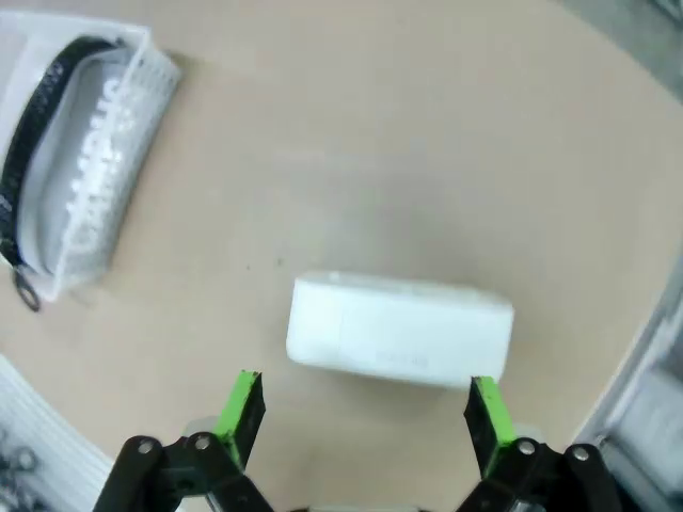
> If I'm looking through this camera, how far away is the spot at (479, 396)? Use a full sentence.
The spot at (479, 396) lies at roughly 12.3 cm from the camera.
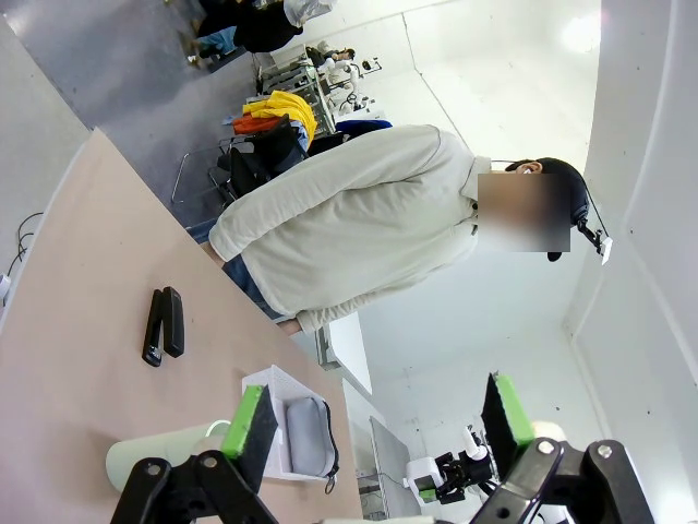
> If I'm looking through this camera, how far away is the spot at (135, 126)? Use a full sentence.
The spot at (135, 126) lies at roughly 182.6 cm from the camera.
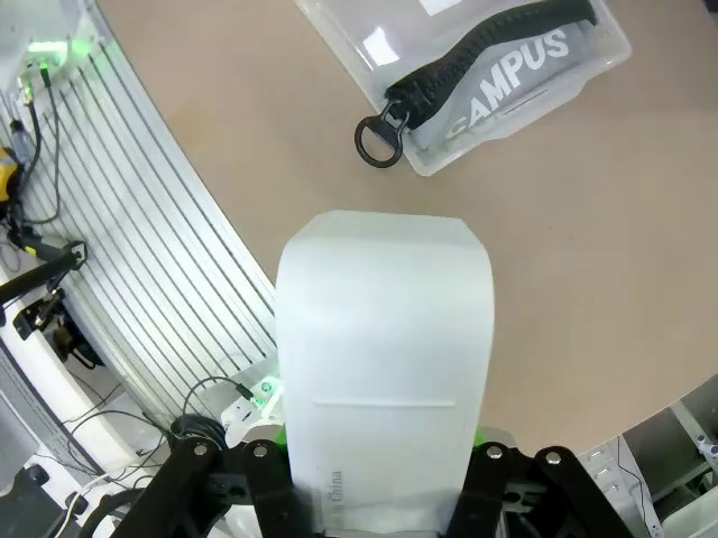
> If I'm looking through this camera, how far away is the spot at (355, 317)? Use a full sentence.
The spot at (355, 317) lies at roughly 7.9 cm from the camera.
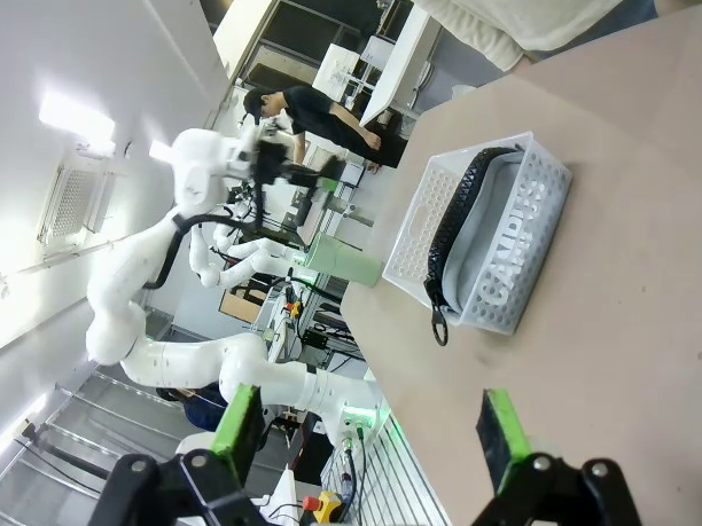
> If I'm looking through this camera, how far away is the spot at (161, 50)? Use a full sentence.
The spot at (161, 50) lies at roughly 311.1 cm from the camera.
